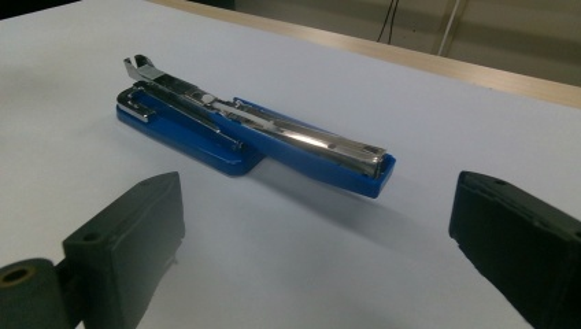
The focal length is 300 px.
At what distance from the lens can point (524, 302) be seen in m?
0.071

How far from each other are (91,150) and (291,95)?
161mm

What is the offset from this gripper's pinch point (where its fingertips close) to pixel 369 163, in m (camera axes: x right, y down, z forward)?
(0.030, -0.007, 0.032)

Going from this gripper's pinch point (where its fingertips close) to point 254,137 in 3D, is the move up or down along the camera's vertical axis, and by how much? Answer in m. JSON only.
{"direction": "up", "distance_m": 0.022}

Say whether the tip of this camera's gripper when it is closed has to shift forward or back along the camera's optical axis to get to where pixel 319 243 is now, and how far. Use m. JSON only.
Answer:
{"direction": "forward", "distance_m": 0.045}

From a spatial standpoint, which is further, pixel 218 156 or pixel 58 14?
pixel 58 14

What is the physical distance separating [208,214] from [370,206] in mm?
94

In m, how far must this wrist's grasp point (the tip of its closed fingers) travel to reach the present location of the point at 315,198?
0.069

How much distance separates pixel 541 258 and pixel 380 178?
84 millimetres

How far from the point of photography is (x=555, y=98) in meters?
0.305

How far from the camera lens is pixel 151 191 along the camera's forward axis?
77 millimetres

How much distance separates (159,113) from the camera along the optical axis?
220mm

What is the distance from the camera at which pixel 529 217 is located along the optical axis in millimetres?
69

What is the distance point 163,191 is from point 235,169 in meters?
0.111

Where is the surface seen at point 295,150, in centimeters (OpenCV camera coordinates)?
(0.3, -0.8, 16.3)

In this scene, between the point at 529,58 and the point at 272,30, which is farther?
the point at 529,58

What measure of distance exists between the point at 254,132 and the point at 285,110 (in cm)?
7.9

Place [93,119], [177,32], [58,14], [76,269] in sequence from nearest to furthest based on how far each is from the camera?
[76,269]
[93,119]
[177,32]
[58,14]

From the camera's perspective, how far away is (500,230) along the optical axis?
0.248 feet

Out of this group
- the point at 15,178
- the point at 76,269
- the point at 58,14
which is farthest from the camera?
the point at 58,14

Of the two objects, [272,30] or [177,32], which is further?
[272,30]

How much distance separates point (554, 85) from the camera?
32.6 centimetres

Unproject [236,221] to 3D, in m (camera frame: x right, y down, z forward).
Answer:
(-0.030, 0.032, 0.167)

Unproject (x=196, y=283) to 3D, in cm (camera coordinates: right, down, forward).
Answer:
(-4.5, 5.7, 14.2)

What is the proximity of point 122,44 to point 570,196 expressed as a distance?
1.428 ft

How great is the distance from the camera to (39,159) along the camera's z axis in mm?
204

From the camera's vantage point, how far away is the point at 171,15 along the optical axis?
42.2 cm
